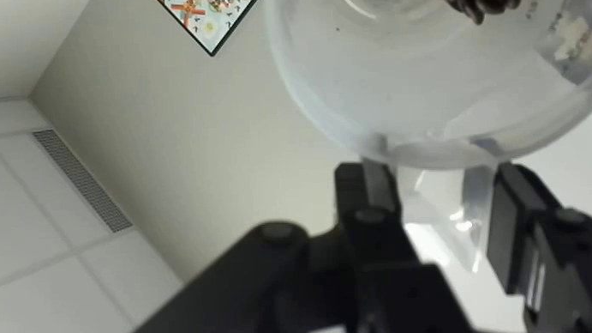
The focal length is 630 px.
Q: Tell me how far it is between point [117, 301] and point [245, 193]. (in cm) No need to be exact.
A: 65 cm.
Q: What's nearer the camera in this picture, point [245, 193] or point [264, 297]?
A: Point [264, 297].
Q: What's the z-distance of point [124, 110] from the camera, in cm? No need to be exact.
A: 277 cm.
